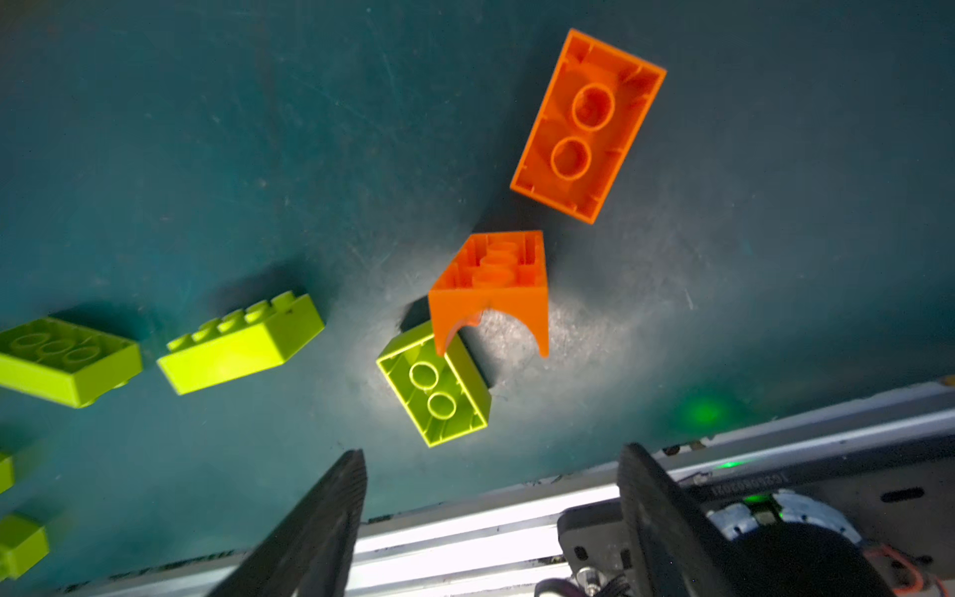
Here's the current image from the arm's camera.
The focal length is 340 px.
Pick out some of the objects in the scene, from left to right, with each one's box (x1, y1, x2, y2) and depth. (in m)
- lime green toy block: [158, 292, 324, 395], 0.142 m
- lime green toy block: [377, 321, 491, 447], 0.158 m
- orange arch toy block: [428, 231, 549, 358], 0.104 m
- orange toy block: [510, 29, 667, 224], 0.110 m

